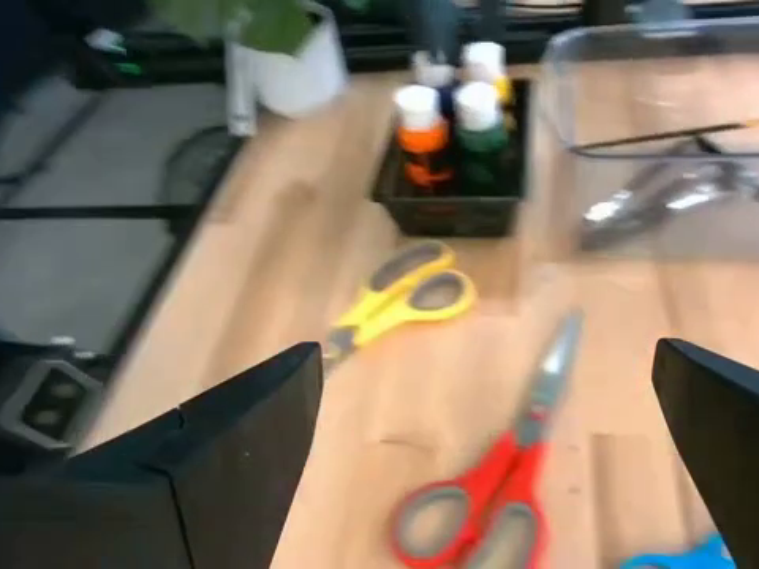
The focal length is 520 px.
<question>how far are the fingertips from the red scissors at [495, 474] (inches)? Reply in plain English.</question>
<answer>The red scissors at [495, 474] are located 7.4 in from the end effector's fingertips.</answer>
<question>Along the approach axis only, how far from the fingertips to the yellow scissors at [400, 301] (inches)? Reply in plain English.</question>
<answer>The axial distance from the jaws to the yellow scissors at [400, 301] is 9.2 in.</answer>
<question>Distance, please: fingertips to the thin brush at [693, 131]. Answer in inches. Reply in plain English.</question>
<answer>Measured from the fingertips, the thin brush at [693, 131] is 15.7 in away.</answer>
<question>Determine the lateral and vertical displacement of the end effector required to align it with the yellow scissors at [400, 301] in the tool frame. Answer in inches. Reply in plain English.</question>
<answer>In the tool frame, pointing the fingers straight at the yellow scissors at [400, 301] calls for a shift of 1.8 in left and 3.3 in down.</answer>
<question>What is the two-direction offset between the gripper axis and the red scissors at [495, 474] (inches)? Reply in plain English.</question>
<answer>The in-plane displacement from the gripper axis to the red scissors at [495, 474] amounts to 0.5 in right and 5.5 in down.</answer>
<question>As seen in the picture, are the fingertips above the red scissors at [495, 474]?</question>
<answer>Yes.</answer>
